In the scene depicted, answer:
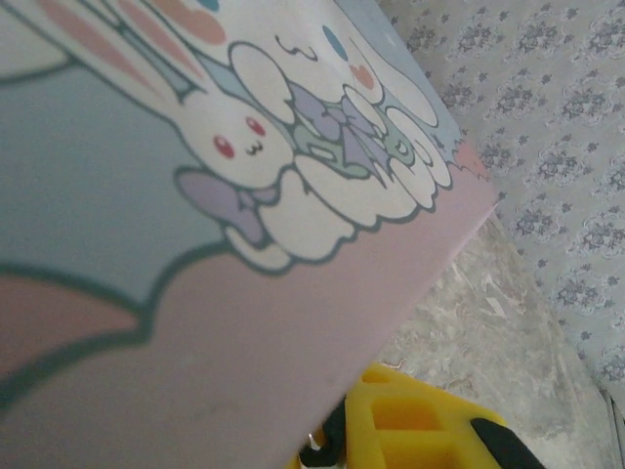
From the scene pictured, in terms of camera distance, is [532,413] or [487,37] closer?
[532,413]

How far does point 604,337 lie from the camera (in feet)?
1.752

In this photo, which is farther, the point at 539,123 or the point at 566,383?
the point at 539,123

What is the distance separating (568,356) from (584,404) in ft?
0.224

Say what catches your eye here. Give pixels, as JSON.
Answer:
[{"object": "tin", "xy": [244, 244]}]

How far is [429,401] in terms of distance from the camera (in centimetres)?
6.8

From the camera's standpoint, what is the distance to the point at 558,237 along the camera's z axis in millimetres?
553

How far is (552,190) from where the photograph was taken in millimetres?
551

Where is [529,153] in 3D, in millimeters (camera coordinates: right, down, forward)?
(314, -120, 562)

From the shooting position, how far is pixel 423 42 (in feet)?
2.069

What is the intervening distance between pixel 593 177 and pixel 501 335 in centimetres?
35.5

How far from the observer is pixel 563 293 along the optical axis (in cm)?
55.6

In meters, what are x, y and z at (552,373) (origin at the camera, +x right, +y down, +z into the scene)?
(0.228, 0.134, 0.367)

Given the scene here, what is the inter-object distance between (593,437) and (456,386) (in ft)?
0.881

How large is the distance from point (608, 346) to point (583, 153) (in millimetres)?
272

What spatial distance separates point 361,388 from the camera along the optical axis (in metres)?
0.071

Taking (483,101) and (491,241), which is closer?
(491,241)

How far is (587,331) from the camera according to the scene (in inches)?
21.42
